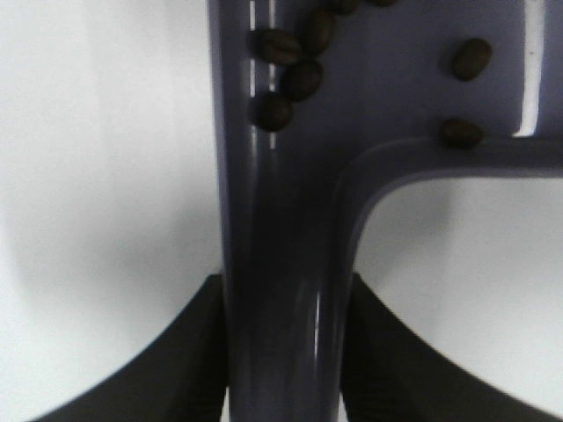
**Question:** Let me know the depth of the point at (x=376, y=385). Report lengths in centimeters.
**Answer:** roughly 7.8 cm

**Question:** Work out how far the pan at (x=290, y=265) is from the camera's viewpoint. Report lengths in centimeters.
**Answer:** roughly 13.2 cm

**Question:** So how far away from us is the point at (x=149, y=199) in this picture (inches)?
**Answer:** roughly 5.1 in

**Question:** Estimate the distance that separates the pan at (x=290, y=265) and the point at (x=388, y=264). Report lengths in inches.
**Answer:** roughly 1.3 in

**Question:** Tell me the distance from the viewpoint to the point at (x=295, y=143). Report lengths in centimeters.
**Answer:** roughly 12.0 cm

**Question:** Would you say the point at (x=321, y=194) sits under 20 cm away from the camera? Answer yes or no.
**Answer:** yes

